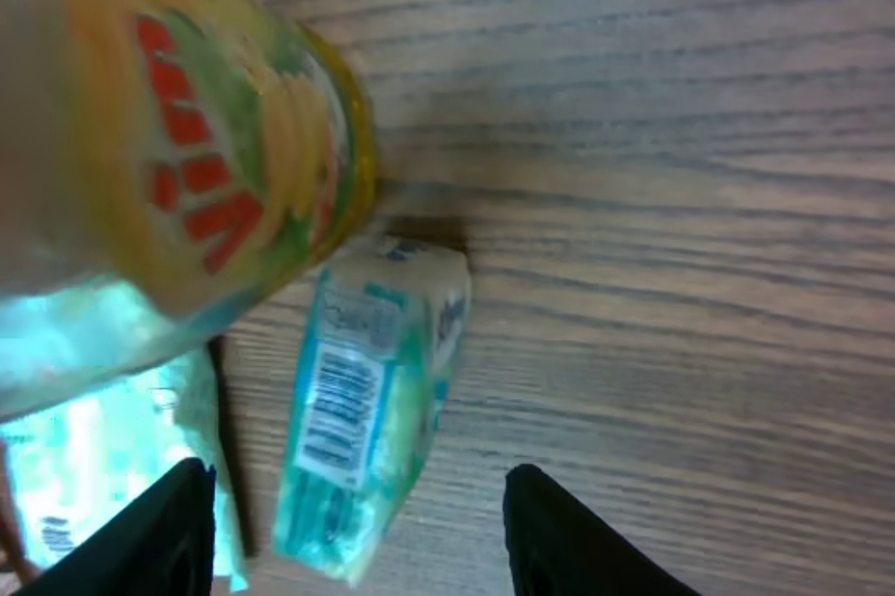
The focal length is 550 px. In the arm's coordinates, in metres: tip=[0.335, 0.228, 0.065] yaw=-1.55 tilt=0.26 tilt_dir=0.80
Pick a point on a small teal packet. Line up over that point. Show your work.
Small teal packet: pixel (366, 398)
Going straight down, the gripper lands at: (392, 426)
Error right in the image ≈ -0.006 m
Error up in the image ≈ 0.005 m
Image right, in the arm's axes = (cos(yaw), sin(yaw)) = (cos(-1.55), sin(-1.55)) = (0.021, -1.000)
Image up, in the arm's axes = (-sin(yaw), cos(yaw)) = (1.000, 0.021)
Move = error right × image right + error up × image up = -0.006 × (0.021, -1.000) + 0.005 × (1.000, 0.021) = (0.005, 0.006) m
Goal = tip + move = (0.335, 0.228) + (0.005, 0.006) = (0.340, 0.234) m
Length of the move = √(0.005² + 0.006²) = 0.008 m
Already lined up (within 0.02 m)? 0.008 < 0.02, so yes
